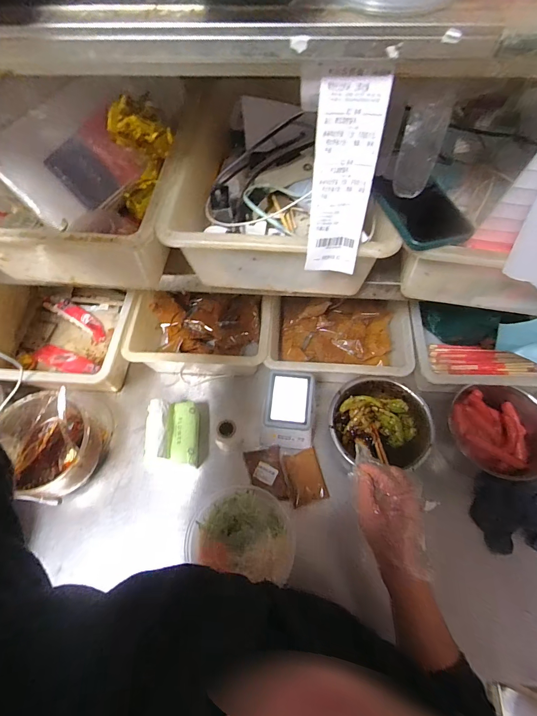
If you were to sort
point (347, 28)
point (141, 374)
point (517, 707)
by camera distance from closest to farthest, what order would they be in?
point (347, 28)
point (141, 374)
point (517, 707)

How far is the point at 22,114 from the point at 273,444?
641 millimetres

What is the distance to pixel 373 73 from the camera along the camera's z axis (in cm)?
28.0

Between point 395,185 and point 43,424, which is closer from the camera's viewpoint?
point 395,185

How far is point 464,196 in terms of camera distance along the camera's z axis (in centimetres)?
49.7

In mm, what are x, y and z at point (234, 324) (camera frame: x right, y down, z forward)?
(-75, -74, 786)

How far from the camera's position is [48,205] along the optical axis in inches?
20.81

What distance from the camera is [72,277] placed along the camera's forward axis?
50.5 cm

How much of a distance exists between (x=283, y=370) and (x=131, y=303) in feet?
1.083

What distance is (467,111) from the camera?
1.703 ft

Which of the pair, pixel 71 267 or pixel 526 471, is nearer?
pixel 71 267

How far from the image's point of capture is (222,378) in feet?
2.495

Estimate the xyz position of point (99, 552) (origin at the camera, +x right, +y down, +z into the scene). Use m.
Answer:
(-0.291, 0.335, 0.615)

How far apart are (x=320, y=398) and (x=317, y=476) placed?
15.9 centimetres

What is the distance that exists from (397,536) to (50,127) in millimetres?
717

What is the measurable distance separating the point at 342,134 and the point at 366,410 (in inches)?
19.92

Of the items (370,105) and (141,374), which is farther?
(141,374)

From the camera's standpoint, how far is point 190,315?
803 millimetres

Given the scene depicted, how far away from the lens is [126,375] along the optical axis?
788 millimetres

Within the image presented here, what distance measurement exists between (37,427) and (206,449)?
0.306 meters

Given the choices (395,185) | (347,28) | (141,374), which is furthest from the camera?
(141,374)

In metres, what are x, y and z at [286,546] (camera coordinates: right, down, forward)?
(0.028, 0.297, 0.561)

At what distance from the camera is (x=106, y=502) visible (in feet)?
2.161
